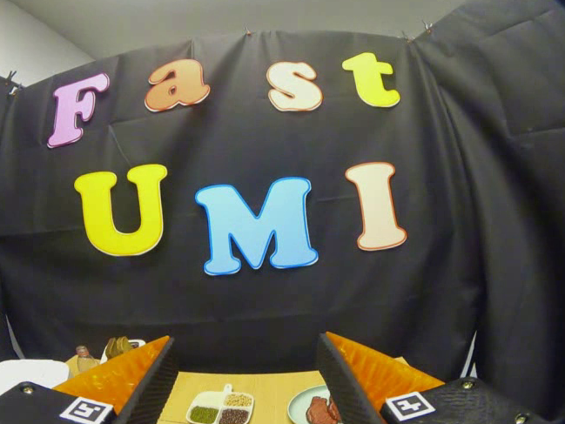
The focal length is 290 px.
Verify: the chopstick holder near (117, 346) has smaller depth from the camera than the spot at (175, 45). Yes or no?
Yes.
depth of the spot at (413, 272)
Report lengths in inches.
32.1 inches.
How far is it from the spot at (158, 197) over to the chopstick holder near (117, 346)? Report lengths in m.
That's roughly 0.501 meters.
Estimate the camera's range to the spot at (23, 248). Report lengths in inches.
Maybe 27.1 inches.
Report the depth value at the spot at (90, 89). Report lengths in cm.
79.4 centimeters.
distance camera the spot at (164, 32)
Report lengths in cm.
It's roughly 155.7 centimeters from the lens.
